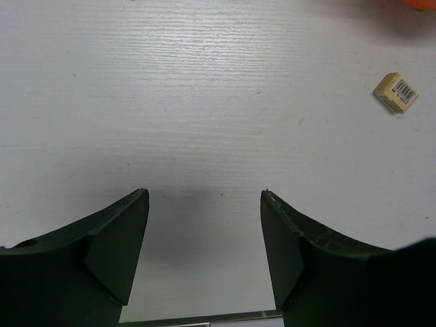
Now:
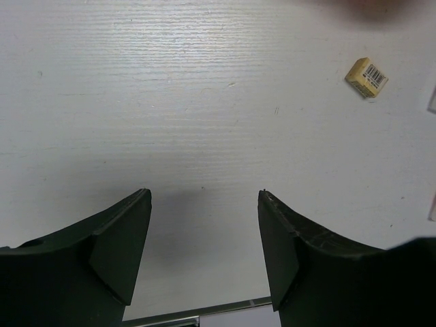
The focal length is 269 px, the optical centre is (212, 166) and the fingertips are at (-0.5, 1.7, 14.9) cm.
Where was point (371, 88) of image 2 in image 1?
[400, 103]
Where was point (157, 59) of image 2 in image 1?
[185, 66]
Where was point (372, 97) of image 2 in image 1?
[401, 113]
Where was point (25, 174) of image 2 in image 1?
[52, 171]
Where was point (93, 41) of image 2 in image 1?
[126, 46]
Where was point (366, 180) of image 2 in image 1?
[388, 197]
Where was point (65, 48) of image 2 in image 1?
[99, 52]
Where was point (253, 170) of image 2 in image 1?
[274, 180]
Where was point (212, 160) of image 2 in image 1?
[234, 168]
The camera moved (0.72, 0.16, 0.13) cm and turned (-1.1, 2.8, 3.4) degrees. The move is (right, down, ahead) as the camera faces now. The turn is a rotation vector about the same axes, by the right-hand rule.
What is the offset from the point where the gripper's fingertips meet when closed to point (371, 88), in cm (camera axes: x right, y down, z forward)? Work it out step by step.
Match in image 1: (400, 103)
Lens distortion: small
With the camera's turn undone = (400, 103) rotated by (1.1, -2.8, -3.4) degrees = (378, 89)
Disparity in x = 378 - 371 = 7 px, too small to triangulate
Depth by eye ≈ 24.7 cm
Right of the camera ≈ 14.8 cm
Down from the camera ≈ -7.3 cm
Offset = (right, down, depth) - fingertips = (14.8, -7.3, 24.7) - (-0.5, 1.7, 14.9) = (15.3, -9.0, 9.8) cm
Between the fingers? no
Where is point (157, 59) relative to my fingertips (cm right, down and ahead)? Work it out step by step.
Match in image 1: (185, 66)
Lens distortion: small
With the camera's turn undone = (185, 66) rotated by (1.1, -2.8, -3.4) degrees = (165, 62)
Disparity in x = 165 - 157 = 8 px, too small to triangulate
Depth by eye ≈ 21.6 cm
Right of the camera = (x - centre x) × depth / focal length = (157 - 212) × 21.6 / 269 = -4.4 cm
Down from the camera = (y - centre y) × depth / focal length = (59 - 166) × 21.6 / 269 = -8.6 cm
Offset = (right, down, depth) - fingertips = (-4.4, -8.6, 21.6) - (-0.5, 1.7, 14.9) = (-3.9, -10.3, 6.7) cm
Between the fingers? no
